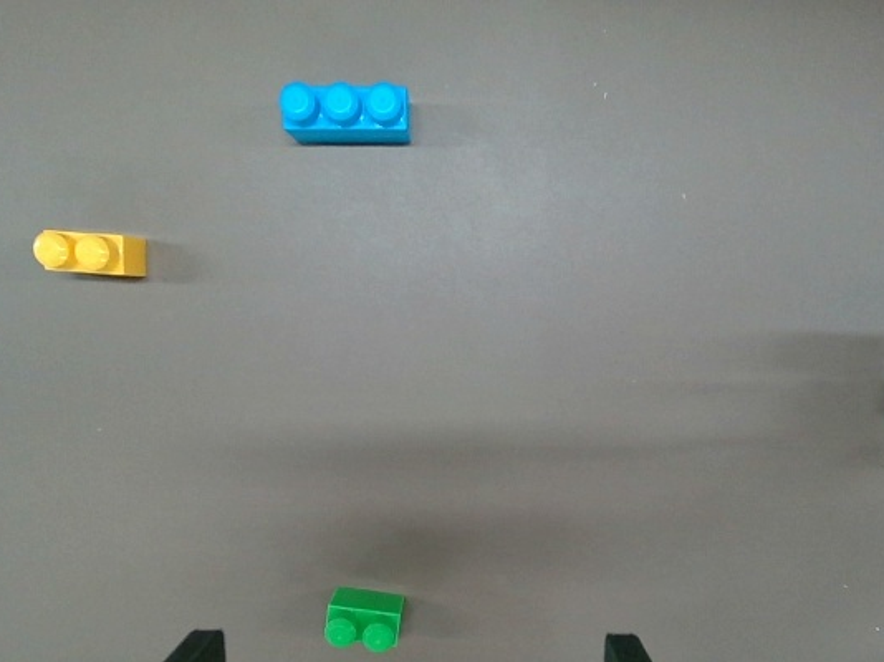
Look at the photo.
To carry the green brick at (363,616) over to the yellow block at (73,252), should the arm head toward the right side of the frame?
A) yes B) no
B
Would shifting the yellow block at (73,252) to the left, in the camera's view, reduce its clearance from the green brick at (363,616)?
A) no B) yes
A
